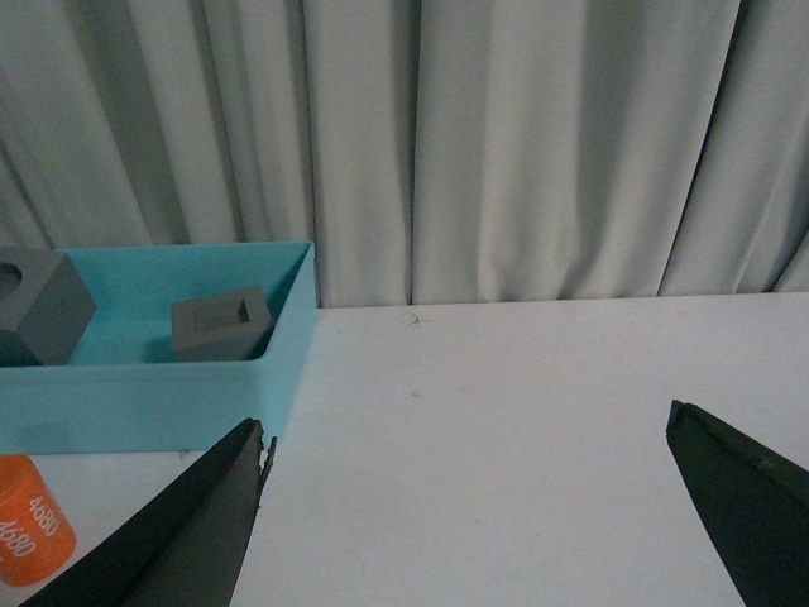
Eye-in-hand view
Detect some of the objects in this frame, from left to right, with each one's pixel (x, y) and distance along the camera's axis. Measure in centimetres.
orange cylindrical container: [36, 536]; 33.4 cm
dark gray block: [46, 307]; 44.6 cm
dark gray block: [235, 325]; 46.6 cm
gray curtain: [427, 151]; 53.2 cm

